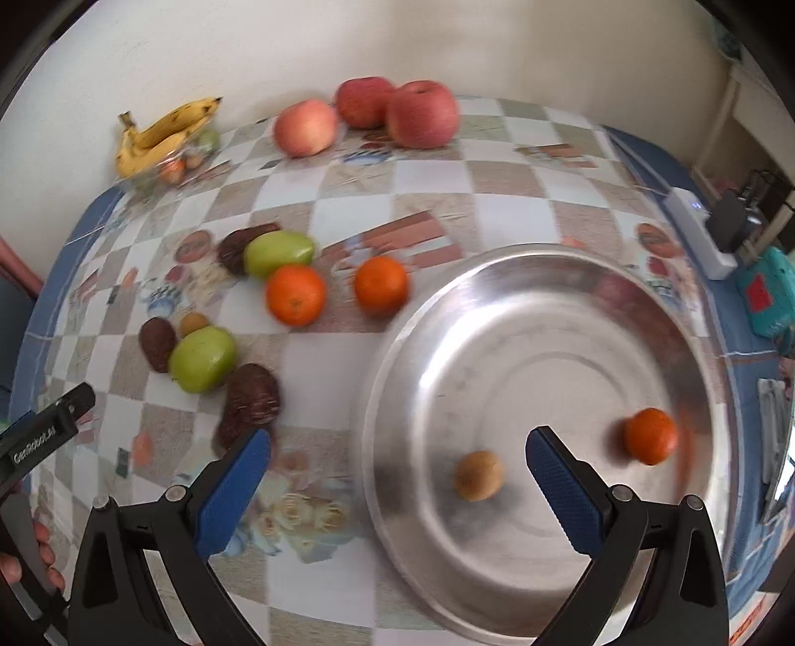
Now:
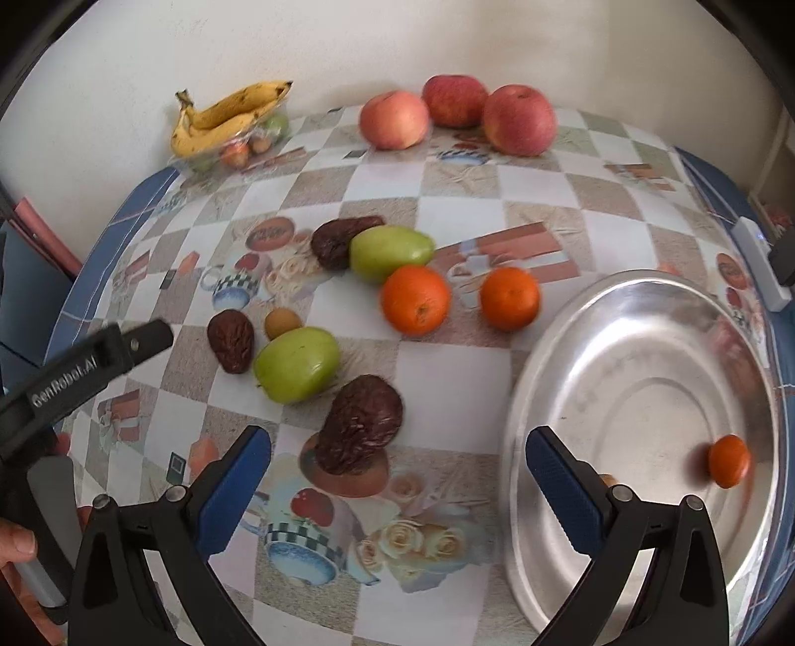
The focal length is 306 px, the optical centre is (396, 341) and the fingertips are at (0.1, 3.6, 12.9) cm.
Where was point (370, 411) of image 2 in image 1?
[249, 393]
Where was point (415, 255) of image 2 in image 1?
[297, 255]
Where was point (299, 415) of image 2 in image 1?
[211, 404]
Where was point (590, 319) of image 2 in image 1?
[457, 298]
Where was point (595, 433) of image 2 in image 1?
[476, 410]
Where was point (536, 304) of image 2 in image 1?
[403, 289]
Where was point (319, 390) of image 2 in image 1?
[222, 380]
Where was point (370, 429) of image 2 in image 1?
[251, 409]
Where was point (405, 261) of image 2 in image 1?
[288, 261]
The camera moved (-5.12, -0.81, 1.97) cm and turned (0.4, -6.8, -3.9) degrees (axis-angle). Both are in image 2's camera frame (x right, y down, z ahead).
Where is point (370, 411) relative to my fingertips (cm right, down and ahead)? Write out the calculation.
In image 1: (249, 393)
Lens distortion: too large to triangulate
Depth ≈ 14.0 cm
Right of the camera = (x - centre x) × depth / focal length = (370 - 396) × 14.0 / 306 = -1.2 cm
Down from the camera = (y - centre y) × depth / focal length = (411 - 341) × 14.0 / 306 = 3.2 cm
Offset = (right, down, depth) - fingertips = (-1.2, 3.2, 14.0) - (0.1, 3.6, 12.9) = (-1.3, -0.4, 1.1) cm
Between the fingers? maybe
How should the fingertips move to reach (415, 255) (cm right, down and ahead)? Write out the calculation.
In image 1: (297, 255)
Lens distortion: too large to triangulate
Depth ≈ 17.5 cm
Right of the camera = (x - centre x) × depth / focal length = (415 - 396) × 17.5 / 306 = 1.1 cm
Down from the camera = (y - centre y) × depth / focal length = (255 - 341) × 17.5 / 306 = -4.9 cm
Offset = (right, down, depth) - fingertips = (1.1, -4.9, 17.5) - (0.1, 3.6, 12.9) = (1.0, -8.5, 4.6) cm
Between the fingers? no
